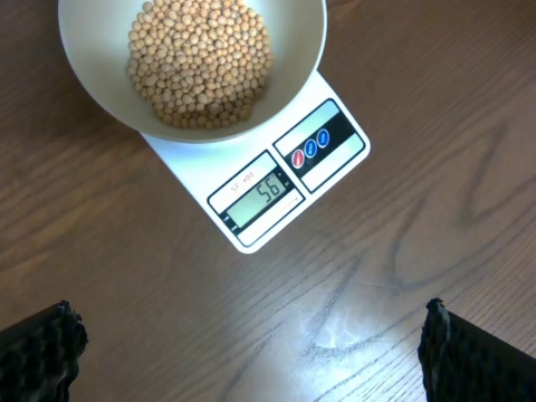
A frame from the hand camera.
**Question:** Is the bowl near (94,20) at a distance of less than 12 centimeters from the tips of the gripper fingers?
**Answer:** no

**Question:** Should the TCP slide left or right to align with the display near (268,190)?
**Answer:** right

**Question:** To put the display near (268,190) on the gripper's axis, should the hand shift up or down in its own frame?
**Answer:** down

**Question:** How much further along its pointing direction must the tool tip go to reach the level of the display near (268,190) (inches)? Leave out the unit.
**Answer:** 8.4

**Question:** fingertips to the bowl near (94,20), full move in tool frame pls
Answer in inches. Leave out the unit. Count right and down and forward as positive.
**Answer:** -4.4, -3.0, 8.2

